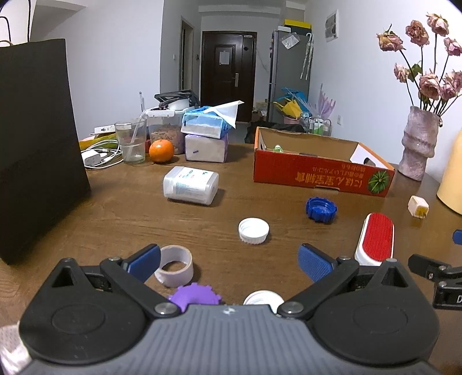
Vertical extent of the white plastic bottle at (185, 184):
1.7 in
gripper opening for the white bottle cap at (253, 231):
1.6 in
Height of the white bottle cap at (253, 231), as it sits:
0.7 in
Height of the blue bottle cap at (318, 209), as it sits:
0.8 in
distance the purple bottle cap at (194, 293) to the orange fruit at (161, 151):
15.4 in
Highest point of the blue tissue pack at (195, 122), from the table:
4.6 in
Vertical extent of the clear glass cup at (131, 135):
3.9 in
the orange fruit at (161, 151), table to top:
1.9 in
